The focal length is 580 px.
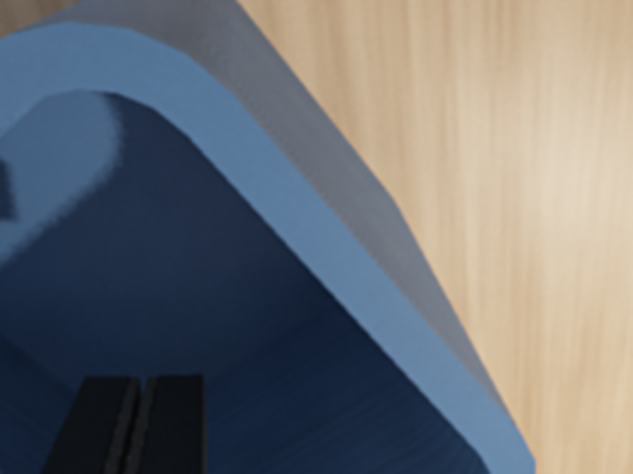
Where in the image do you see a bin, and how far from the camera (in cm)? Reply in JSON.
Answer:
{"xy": [65, 289], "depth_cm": 13.9}

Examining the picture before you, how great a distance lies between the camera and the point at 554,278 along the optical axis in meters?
0.156

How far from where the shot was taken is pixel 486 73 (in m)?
0.127

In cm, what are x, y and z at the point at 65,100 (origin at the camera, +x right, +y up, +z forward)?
(-5.3, 2.9, 11.6)

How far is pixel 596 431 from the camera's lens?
18.5cm

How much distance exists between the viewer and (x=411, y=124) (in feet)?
0.430

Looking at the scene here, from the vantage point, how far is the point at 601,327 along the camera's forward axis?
0.166 meters

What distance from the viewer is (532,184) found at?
0.142 meters

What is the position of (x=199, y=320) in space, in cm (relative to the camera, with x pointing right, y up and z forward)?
(-3.0, -2.1, 14.7)

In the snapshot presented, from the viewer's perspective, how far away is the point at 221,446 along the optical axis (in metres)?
0.134

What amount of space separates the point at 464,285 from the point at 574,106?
0.050 metres

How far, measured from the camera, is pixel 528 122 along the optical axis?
5.28 inches
